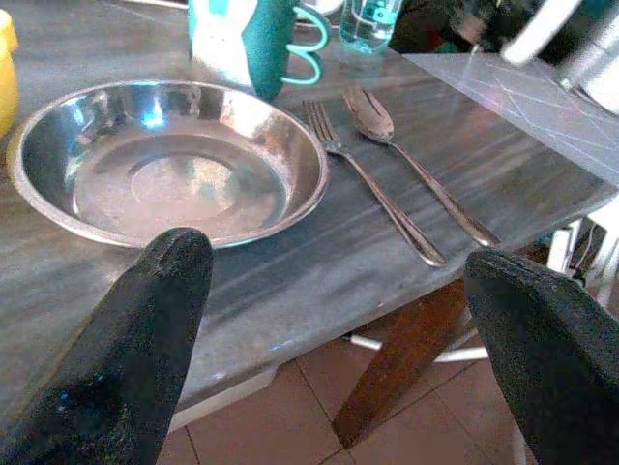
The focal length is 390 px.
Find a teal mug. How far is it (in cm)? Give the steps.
Position in the image: (242, 46)
Opposite edges: (190, 49), (319, 49)
Size in pixels = 319 - 190 = 129 px
Actual size ≈ 9.3 cm
Depth = focal length · actual size / size in pixels = 390 · 9.3 / 129 = 28.1 cm
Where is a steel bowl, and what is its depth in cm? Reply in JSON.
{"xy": [123, 162], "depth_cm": 22.3}
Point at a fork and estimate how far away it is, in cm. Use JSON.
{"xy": [321, 125], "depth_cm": 30.3}
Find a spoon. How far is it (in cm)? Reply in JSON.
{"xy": [374, 123], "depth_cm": 32.3}
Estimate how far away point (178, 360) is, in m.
0.08
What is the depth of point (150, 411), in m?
0.07
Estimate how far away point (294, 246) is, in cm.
21.1
